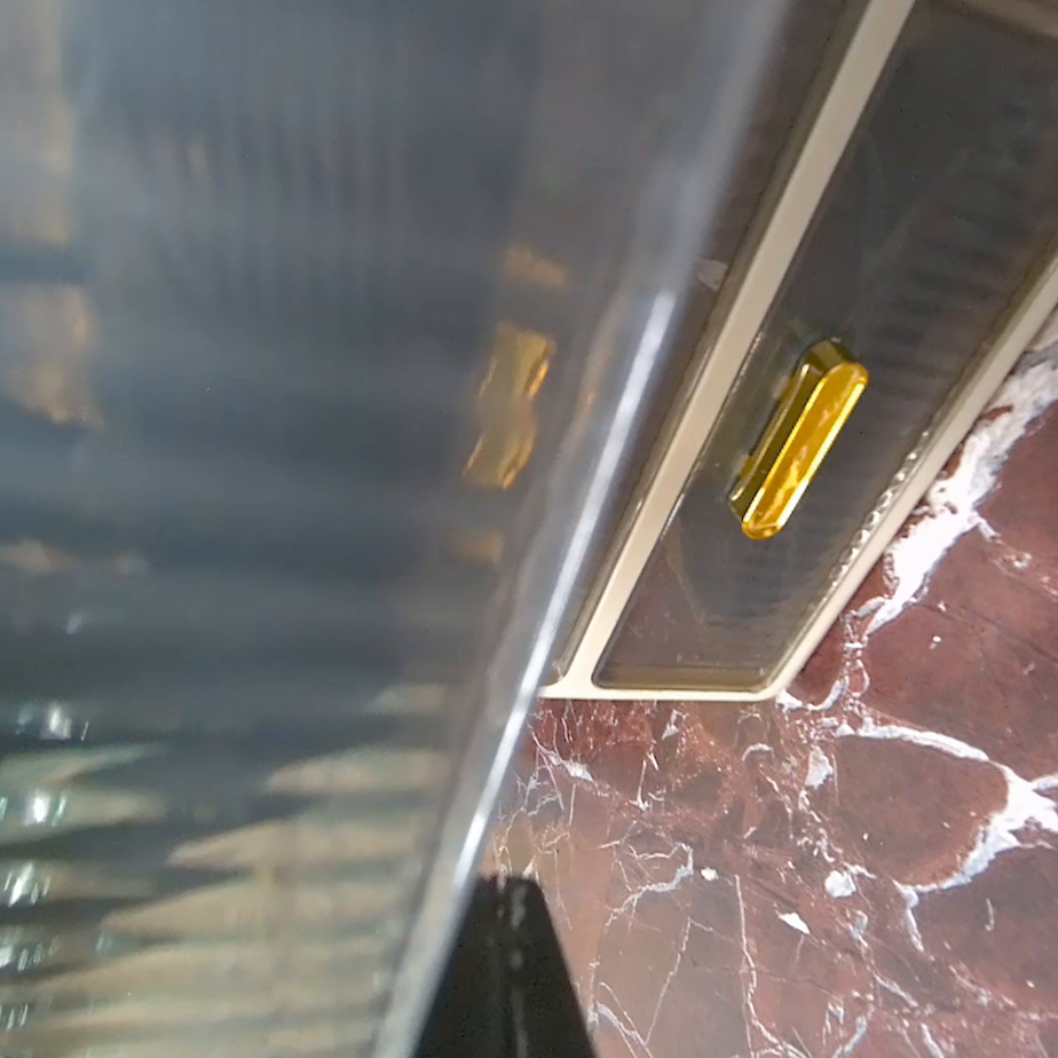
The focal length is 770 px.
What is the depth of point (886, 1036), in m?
0.219
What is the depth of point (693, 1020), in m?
0.306
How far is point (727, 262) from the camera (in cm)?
15.6
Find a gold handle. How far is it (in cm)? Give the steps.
Position in the image: (828, 380)
Edge pixels: (743, 532), (845, 351)
Size in pixels = √((845 − 743)² + (532 − 351)²) = 208 px
Physical size ≈ 4.7 cm
Depth = focal length × physical size / size in pixels = 770 × 4.7 / 208 = 17.4 cm
